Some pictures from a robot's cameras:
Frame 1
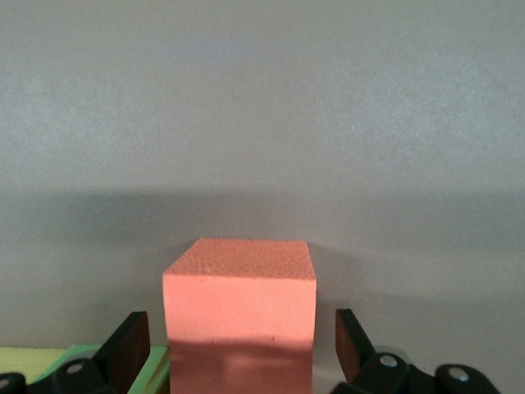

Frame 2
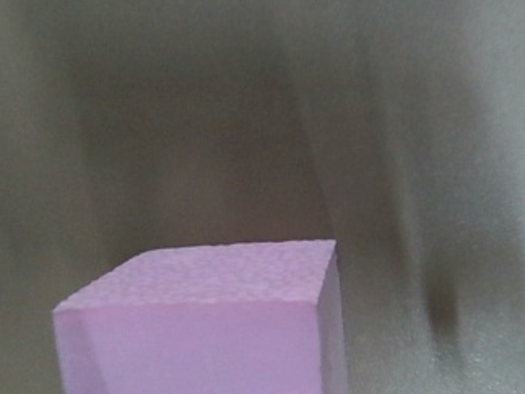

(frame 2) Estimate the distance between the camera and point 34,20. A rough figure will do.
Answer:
approximately 198 millimeters
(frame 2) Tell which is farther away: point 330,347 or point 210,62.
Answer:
point 210,62
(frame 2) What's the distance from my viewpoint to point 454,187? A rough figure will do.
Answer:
approximately 181 millimeters
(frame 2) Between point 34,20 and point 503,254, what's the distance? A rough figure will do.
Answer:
approximately 157 millimeters
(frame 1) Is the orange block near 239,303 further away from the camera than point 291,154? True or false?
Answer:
false
